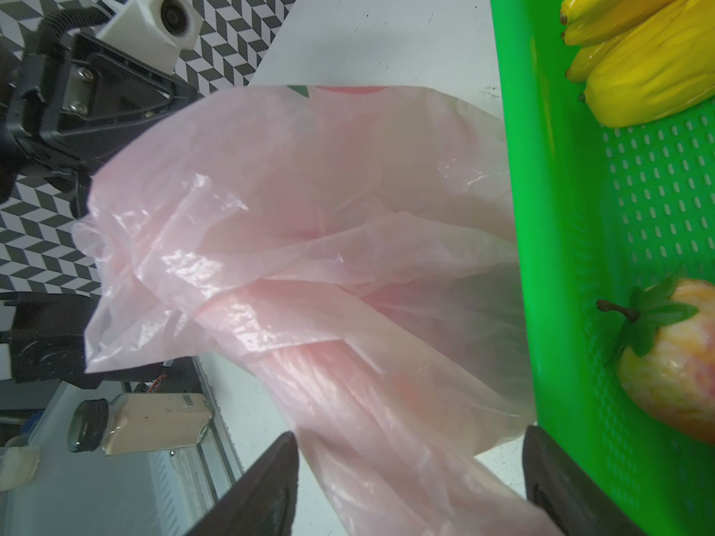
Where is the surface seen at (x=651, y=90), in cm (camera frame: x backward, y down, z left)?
(-13.9, -8.7, -15.2)

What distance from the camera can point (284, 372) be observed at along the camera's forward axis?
0.307 feet

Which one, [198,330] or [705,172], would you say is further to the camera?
[705,172]

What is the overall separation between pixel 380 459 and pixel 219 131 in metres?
0.114

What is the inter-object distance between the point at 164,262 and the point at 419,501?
10.2 centimetres

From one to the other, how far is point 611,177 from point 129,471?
24.72 inches

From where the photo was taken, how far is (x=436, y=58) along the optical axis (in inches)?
12.68

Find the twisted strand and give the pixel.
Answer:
[386,418]

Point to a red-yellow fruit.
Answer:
[711,371]

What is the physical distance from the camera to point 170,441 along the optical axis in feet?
1.150

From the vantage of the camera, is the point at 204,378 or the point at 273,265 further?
the point at 204,378

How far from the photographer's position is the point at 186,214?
0.104 metres

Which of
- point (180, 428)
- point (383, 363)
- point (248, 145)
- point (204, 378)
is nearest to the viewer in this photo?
point (383, 363)

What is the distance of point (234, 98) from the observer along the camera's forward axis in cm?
12.1

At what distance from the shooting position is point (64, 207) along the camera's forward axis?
2.008 ft

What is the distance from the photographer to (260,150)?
0.377 feet

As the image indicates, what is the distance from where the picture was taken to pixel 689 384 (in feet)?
0.306

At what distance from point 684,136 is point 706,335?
0.128m

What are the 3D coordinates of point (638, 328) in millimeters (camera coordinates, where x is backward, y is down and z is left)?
(-112, 24, -121)
